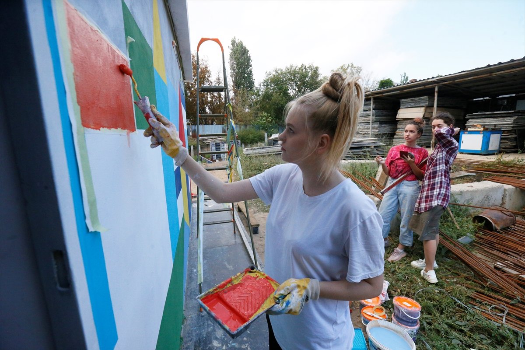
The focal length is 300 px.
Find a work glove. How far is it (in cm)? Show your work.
Location: (166, 137)
Edges: (151, 105), (183, 162)
Size in pixels = sqrt((183 - 151)^2 + (162 - 105)^2) = 65 px
Physical size: about 23.9 cm
Distance from the camera = focal length * physical size / size in pixels = 300 * 23.9 / 65 = 110.3 cm
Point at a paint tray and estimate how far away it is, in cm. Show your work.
Location: (239, 300)
Edges: (211, 316), (274, 280)
Size in pixels = sqrt((274 - 211)^2 + (316 - 280)^2) = 73 px
Physical size: about 27.1 cm
Distance from the camera = focal length * physical size / size in pixels = 300 * 27.1 / 73 = 111.4 cm
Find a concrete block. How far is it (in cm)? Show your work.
Location: (477, 194)
Edges: (451, 194), (503, 194)
Size in pixels = 503 - 451 = 52 px
Physical size: about 61.9 cm
Distance from the camera = focal length * physical size / size in pixels = 300 * 61.9 / 52 = 357.1 cm
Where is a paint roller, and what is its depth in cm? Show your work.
Location: (141, 99)
Edges: (123, 63), (161, 141)
Size in pixels = sqrt((161 - 123)^2 + (141 - 63)^2) = 87 px
Physical size: about 29.3 cm
Distance from the camera = focal length * physical size / size in pixels = 300 * 29.3 / 87 = 101.0 cm
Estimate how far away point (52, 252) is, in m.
0.620
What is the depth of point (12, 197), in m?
0.594
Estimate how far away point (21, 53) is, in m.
0.582
